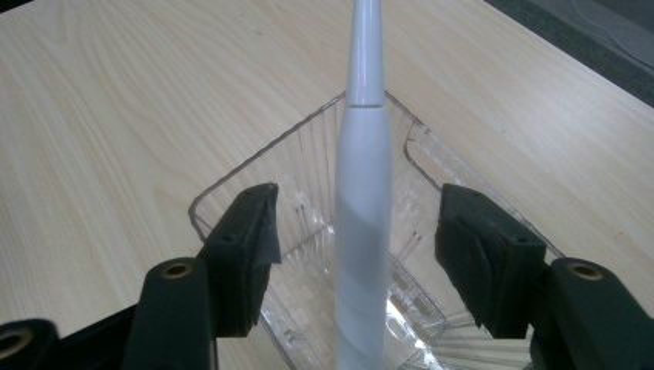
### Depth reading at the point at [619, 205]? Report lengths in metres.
0.236

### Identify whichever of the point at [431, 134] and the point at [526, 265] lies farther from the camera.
point at [431, 134]

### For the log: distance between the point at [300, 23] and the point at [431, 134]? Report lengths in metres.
0.247

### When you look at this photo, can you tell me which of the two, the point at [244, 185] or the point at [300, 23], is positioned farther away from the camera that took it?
point at [300, 23]

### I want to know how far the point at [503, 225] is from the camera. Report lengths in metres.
0.075

